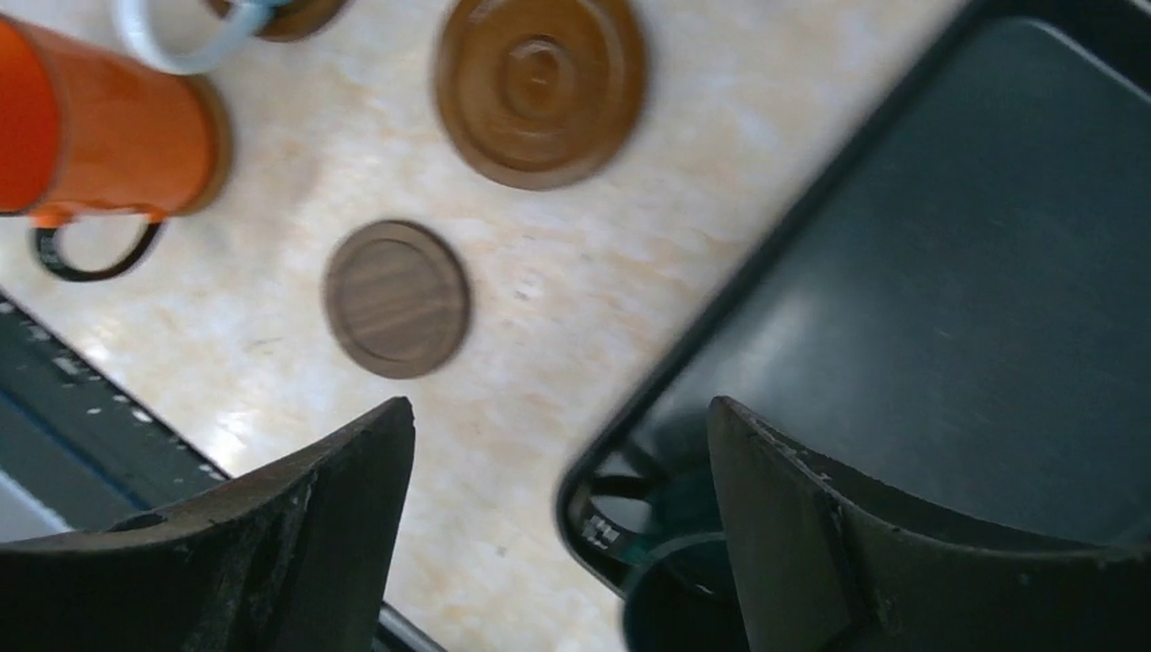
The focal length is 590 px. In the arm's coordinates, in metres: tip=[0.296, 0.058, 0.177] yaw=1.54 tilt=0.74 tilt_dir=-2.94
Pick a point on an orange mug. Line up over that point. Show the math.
Orange mug: pixel (113, 128)
Where the gripper would land: (630, 323)
Gap right in the image: about -0.242 m
Gap up in the image: about 0.095 m
Image right, in the arm's axes = (cos(yaw), sin(yaw)) = (cos(1.54), sin(1.54)) = (0.031, 1.000)
Image up, in the arm's axes = (-sin(yaw), cos(yaw)) = (-1.000, 0.031)
Move = gap right * image right + gap up * image up = -0.242 * (0.031, 1.000) + 0.095 * (-1.000, 0.031) = (-0.103, -0.239) m
Goal = tip + move = (0.296, 0.058) + (-0.103, -0.239) = (0.193, -0.181) m
Length of the move = sqrt((-0.103)^2 + (-0.239)^2) = 0.260 m
Lined up before the move (within 0.02 m)? 0.260 >= 0.02, so no
